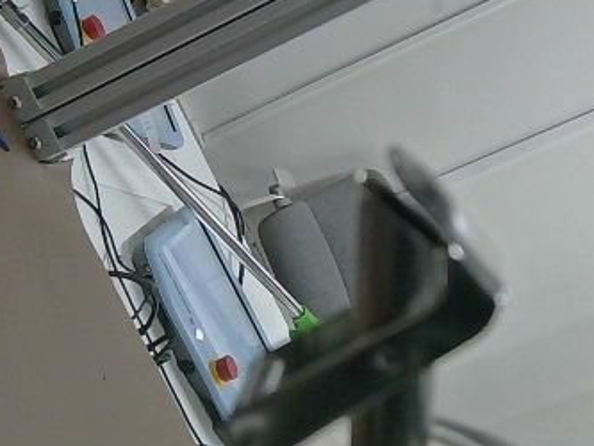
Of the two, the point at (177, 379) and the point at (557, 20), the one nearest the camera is the point at (177, 379).
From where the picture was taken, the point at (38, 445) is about 0.49 m away.
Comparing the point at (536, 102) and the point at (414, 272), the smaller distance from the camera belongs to the point at (414, 272).
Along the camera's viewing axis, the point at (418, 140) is 2.49 m out.
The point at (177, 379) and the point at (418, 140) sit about 1.70 m from each other.
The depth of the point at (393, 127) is 2.49 m.
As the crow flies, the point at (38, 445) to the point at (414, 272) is 0.38 m.
